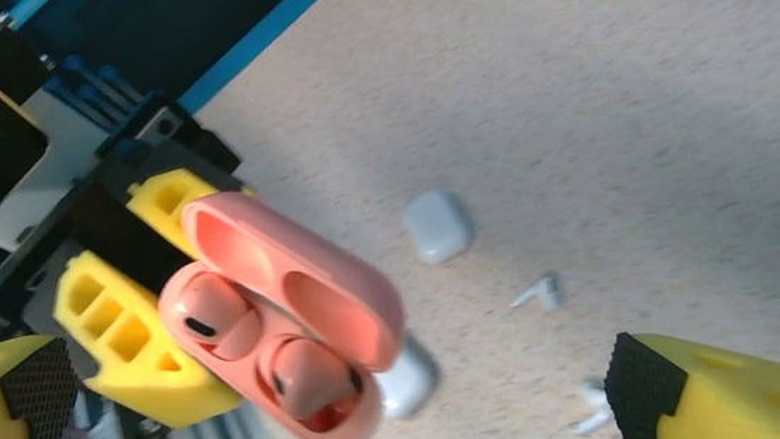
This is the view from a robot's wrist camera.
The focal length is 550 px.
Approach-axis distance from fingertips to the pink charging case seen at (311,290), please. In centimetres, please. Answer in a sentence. Looking down the gripper's axis, the fingertips are behind the pink charging case seen at (311,290) by 2.8 centimetres.
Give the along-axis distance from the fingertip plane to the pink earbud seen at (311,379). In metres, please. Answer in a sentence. In the pointing direction, the distance still to close between the jaws and the pink earbud seen at (311,379) is 0.012 metres.
